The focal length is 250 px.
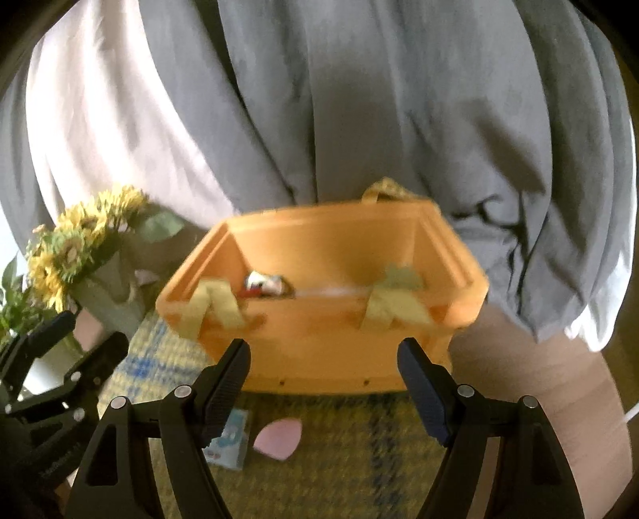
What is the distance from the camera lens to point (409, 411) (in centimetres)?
22.1

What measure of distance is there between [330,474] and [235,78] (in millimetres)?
463

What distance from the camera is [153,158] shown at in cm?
31.6

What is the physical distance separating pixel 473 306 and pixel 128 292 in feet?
1.539

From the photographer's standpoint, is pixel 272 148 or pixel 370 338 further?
pixel 272 148

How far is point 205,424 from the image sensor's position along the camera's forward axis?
0.061 meters

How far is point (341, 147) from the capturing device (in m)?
0.278

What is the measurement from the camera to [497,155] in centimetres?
23.4

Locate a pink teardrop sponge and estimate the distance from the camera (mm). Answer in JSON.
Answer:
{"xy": [278, 441], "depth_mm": 189}

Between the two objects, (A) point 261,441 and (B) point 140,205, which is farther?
(B) point 140,205

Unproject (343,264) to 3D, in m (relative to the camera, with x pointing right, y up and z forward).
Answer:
(0.028, 0.016, 0.353)

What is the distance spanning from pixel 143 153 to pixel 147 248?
202 millimetres

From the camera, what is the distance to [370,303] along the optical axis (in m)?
0.157

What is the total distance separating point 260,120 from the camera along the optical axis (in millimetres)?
270

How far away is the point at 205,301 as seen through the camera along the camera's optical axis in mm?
175

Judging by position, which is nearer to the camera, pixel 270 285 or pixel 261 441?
pixel 261 441

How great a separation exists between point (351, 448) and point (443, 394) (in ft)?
0.602

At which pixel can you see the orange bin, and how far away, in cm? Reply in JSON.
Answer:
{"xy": [332, 351], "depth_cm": 21.7}

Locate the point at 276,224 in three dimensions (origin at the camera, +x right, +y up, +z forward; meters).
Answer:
(-0.064, 0.069, 0.322)
